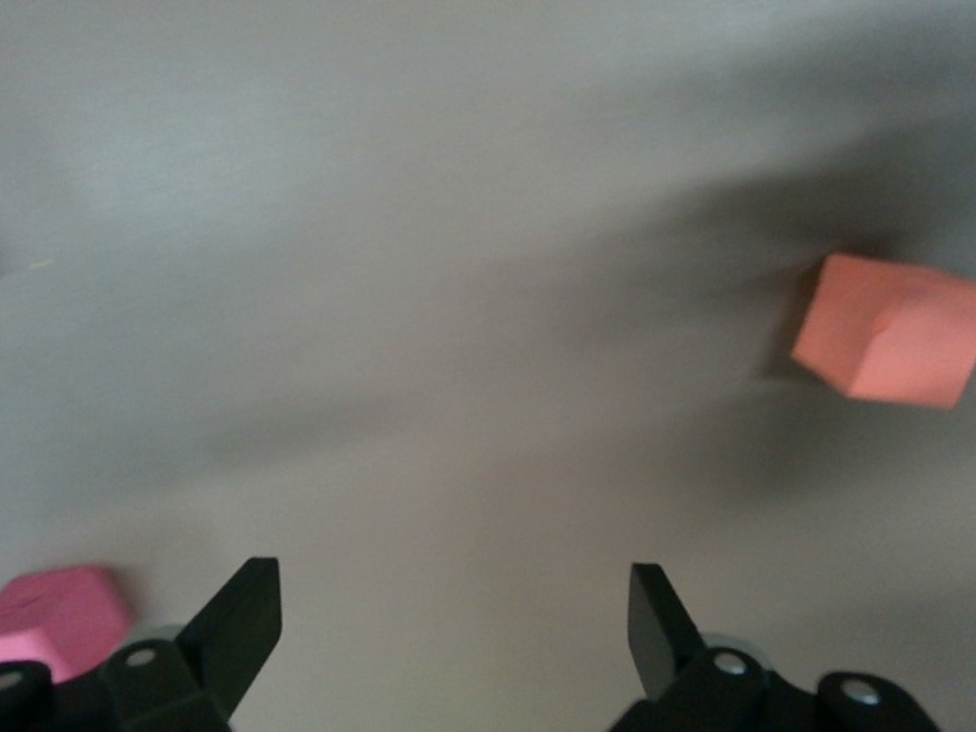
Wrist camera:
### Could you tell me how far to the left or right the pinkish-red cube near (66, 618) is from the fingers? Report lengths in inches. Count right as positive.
-10.2

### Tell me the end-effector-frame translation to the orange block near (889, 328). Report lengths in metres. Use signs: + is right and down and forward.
0.205, -0.073, 0.131

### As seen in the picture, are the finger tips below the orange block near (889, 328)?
Yes

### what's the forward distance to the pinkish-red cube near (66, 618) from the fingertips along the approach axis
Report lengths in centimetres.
19.6

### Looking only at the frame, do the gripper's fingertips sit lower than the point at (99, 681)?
No

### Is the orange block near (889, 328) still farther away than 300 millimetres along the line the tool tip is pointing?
No

